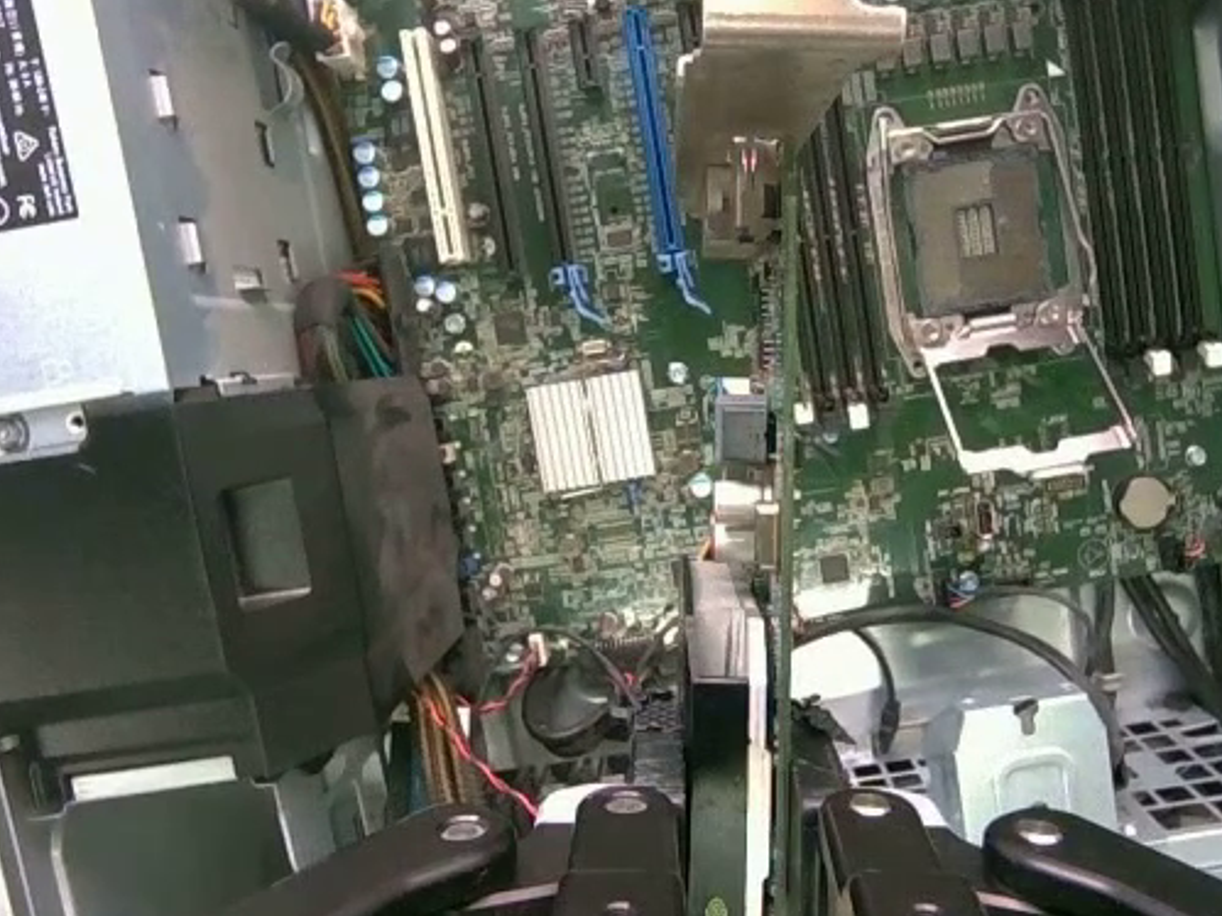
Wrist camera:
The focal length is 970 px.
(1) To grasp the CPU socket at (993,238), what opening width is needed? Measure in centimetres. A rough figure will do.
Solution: Something like 8 cm.
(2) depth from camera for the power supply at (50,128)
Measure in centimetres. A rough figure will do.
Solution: Roughly 23 cm from the viewpoint.
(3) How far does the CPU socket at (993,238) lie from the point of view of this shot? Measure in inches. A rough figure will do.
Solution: That's 14 in.
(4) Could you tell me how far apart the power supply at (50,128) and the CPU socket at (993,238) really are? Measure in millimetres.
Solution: It's about 302 mm.
